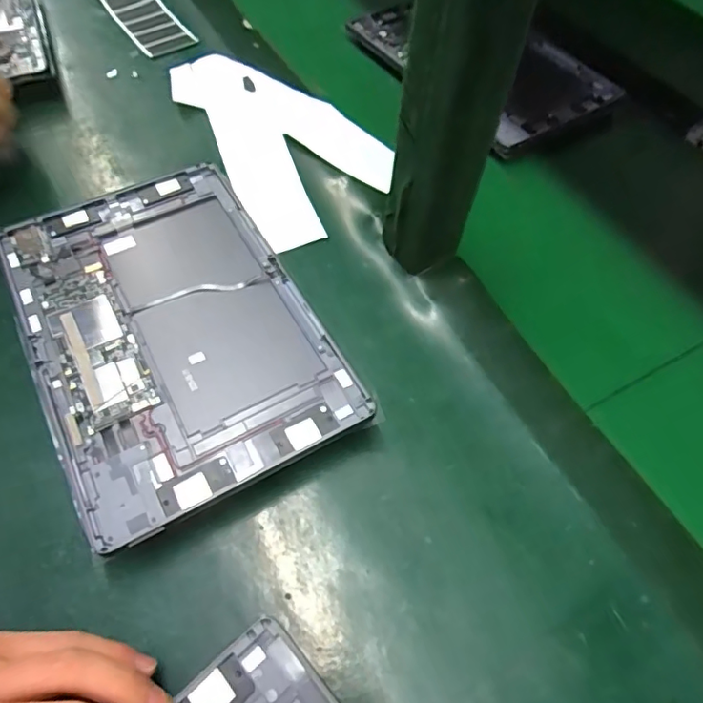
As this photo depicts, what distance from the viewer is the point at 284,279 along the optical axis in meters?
0.36

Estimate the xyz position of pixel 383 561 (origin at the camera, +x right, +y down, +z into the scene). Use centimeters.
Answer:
(1.8, 11.7, 29.7)

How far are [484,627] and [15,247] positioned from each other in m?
0.39

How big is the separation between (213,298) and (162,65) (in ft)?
1.07

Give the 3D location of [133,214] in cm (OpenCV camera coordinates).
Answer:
(-16.4, -10.3, 39.6)

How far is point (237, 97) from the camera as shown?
0.50 meters

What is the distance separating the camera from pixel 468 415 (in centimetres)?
34.3

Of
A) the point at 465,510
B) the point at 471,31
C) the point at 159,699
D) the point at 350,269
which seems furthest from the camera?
the point at 350,269

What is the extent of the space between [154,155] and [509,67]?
326mm

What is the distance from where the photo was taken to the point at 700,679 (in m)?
0.27

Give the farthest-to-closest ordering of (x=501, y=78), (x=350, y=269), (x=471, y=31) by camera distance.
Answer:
(x=350, y=269)
(x=501, y=78)
(x=471, y=31)

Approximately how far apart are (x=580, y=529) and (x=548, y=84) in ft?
1.42

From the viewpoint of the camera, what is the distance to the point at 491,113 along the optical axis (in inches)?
11.72

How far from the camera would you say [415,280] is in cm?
39.1

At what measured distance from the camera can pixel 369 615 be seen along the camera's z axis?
28.2cm

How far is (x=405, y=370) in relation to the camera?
1.185ft

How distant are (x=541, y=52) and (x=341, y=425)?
1.590 feet

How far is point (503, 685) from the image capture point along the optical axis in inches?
10.55

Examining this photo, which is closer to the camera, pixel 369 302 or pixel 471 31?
pixel 471 31

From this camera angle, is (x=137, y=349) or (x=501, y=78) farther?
(x=137, y=349)

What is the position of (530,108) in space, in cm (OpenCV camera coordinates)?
(17.0, -23.1, 50.7)

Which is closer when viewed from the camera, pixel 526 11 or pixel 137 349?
pixel 526 11

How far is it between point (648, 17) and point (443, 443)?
757 mm
